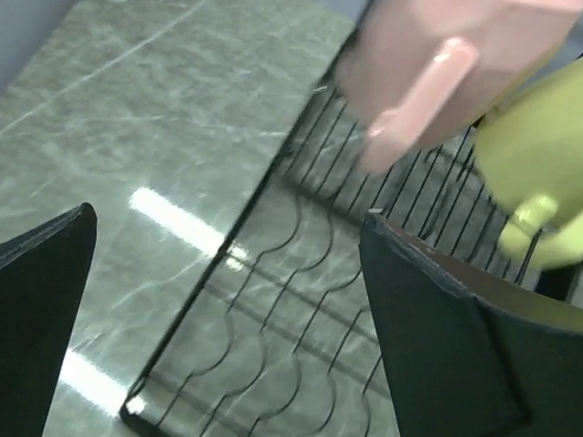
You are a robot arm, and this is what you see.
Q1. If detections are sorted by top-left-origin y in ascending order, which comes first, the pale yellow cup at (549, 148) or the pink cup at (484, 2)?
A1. the pink cup

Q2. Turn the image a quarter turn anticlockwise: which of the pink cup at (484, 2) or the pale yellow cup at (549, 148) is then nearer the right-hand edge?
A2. the pale yellow cup

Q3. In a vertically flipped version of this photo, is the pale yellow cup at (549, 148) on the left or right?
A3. right

